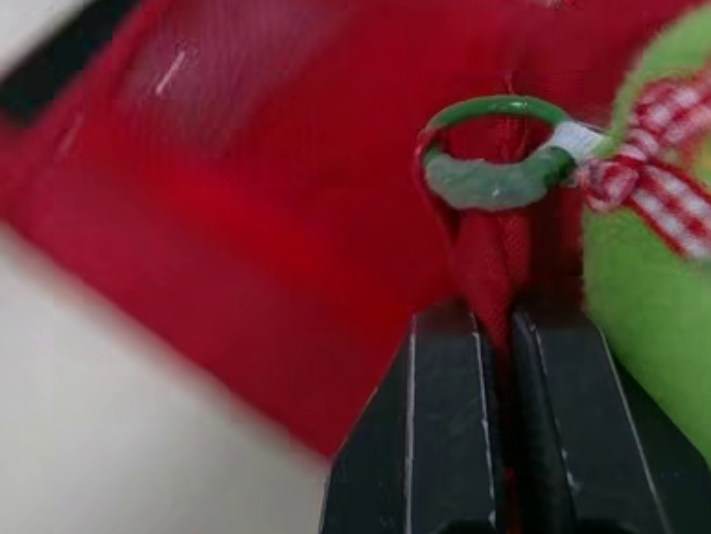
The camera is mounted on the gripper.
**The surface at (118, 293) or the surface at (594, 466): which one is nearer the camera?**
The surface at (594, 466).

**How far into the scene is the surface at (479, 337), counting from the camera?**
7.6 cm.

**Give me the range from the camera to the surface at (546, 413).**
6.5 cm.

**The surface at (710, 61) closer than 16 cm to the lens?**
Yes.

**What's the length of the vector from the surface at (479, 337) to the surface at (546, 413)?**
1.4 cm.

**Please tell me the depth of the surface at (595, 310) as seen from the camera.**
7.8 cm.

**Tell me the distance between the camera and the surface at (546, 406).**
6.5 cm.

